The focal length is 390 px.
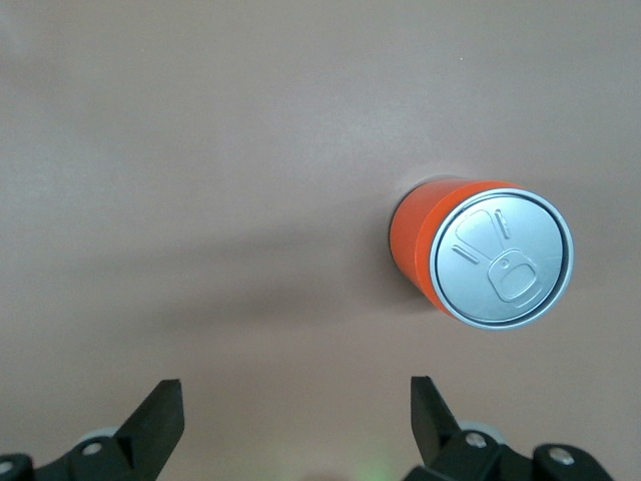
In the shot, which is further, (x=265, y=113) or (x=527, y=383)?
(x=527, y=383)

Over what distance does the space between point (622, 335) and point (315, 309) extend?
53.2 cm

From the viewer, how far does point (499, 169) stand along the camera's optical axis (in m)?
0.62

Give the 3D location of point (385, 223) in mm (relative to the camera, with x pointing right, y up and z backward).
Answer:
(101, 29, -631)

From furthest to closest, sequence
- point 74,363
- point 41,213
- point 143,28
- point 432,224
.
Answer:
point 74,363 > point 41,213 > point 143,28 > point 432,224

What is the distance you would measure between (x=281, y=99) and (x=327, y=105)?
70 mm

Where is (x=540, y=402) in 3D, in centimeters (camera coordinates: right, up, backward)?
(38.8, -28.6, -68.6)

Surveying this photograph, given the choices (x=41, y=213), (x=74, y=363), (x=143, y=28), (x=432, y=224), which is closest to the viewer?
(x=432, y=224)

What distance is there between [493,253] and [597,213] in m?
0.33

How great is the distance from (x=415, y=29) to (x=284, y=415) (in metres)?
0.67

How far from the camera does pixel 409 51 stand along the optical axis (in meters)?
0.58

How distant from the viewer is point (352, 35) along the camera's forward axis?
0.58 meters

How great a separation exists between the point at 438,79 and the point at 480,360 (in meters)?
0.47

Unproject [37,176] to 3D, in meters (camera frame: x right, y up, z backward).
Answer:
(-0.458, 0.105, -0.615)

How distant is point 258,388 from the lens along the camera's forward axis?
0.68 metres

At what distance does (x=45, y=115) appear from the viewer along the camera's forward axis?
59.9cm

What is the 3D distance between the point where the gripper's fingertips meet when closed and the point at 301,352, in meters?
0.52

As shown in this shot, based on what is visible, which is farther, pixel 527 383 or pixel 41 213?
pixel 527 383

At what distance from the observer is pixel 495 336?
0.67m

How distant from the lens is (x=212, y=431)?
0.70m

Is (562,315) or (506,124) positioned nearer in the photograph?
(506,124)

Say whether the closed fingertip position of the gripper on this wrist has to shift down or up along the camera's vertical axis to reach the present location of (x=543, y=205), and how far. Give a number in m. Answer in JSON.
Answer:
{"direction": "up", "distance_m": 0.100}

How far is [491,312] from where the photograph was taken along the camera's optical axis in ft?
1.47

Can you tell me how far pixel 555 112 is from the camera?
1.970ft

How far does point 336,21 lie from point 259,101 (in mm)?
164

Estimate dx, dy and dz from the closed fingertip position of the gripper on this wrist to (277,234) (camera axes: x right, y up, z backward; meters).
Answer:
(-0.063, 0.071, -0.470)

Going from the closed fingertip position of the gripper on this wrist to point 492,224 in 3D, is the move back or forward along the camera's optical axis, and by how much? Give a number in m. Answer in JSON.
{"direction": "forward", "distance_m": 0.266}
